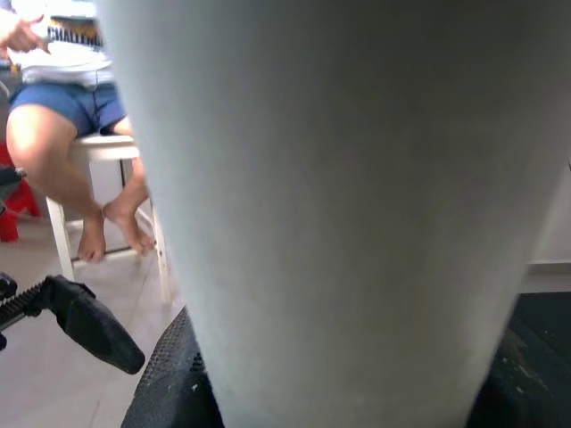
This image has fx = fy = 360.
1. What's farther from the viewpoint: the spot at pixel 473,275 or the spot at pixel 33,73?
the spot at pixel 33,73
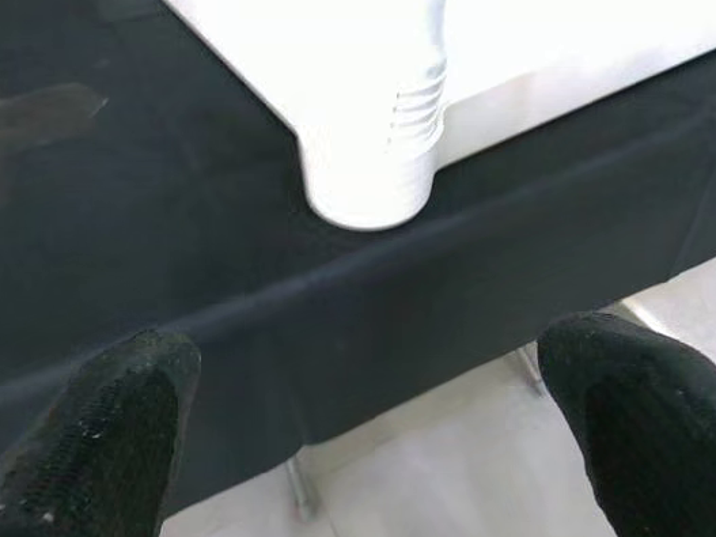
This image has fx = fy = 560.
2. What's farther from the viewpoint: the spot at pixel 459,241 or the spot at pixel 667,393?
the spot at pixel 459,241
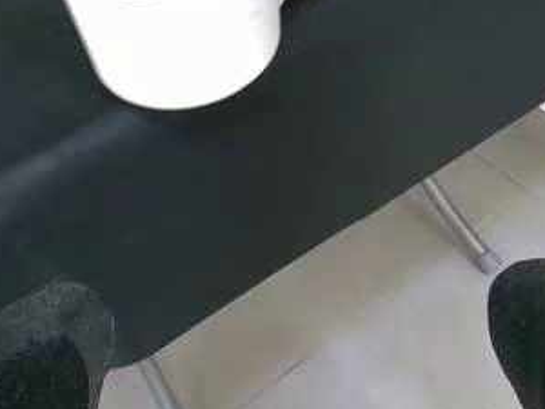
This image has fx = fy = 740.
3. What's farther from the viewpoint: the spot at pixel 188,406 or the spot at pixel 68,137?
the spot at pixel 188,406
